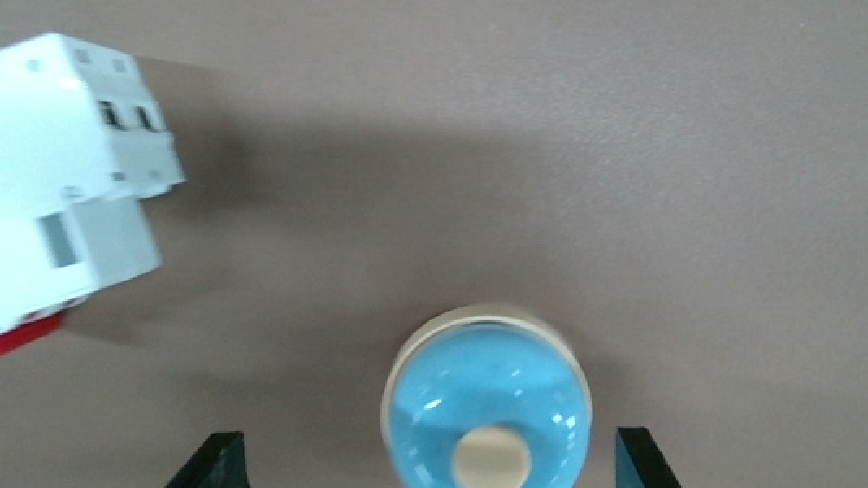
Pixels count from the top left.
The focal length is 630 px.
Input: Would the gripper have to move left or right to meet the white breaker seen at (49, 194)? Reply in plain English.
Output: Measured against the claw, the white breaker seen at (49, 194) lies left.
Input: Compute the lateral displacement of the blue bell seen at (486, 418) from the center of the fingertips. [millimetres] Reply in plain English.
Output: In the left-right direction, the blue bell seen at (486, 418) is displaced from the claw by 15 millimetres to the right.
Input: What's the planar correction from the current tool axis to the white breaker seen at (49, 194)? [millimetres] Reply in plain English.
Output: The alignment correction needed for the white breaker seen at (49, 194) in the gripper's frame is 99 millimetres to the left and 64 millimetres up.
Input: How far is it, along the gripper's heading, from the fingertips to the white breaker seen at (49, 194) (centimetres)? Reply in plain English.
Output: Along where the gripper points, the separation between its tips and the white breaker seen at (49, 194) is 0.6 centimetres.
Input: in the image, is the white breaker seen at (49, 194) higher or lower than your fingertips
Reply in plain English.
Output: In the image, the white breaker seen at (49, 194) appears higher than the fingertips.
